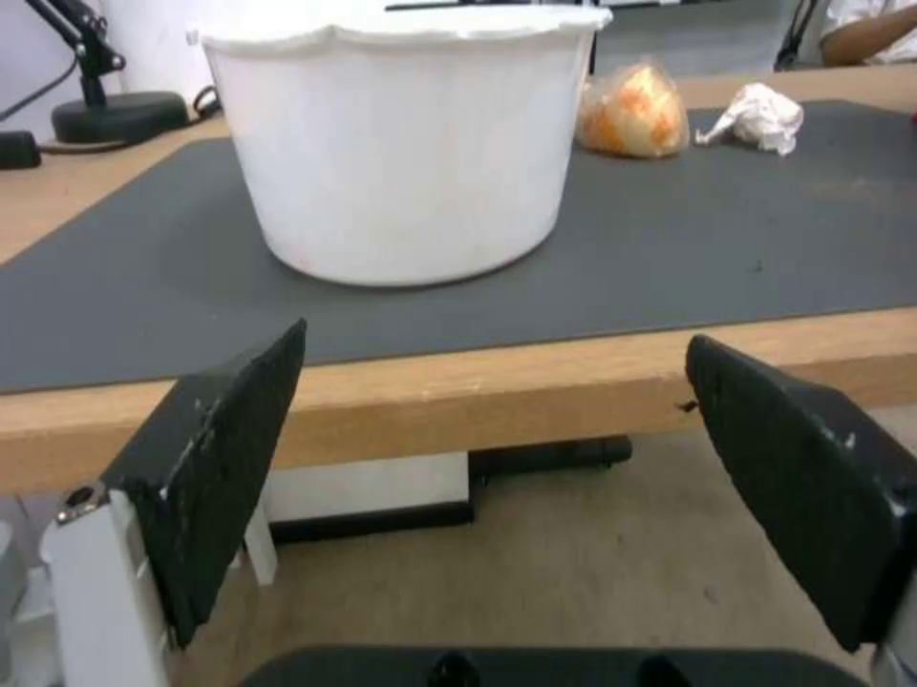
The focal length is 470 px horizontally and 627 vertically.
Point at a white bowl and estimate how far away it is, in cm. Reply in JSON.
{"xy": [402, 139], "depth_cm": 20.5}
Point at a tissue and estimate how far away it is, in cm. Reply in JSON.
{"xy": [762, 117], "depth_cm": 41.3}
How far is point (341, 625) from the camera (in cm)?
96.8
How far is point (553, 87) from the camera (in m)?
0.222
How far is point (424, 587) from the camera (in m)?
1.025
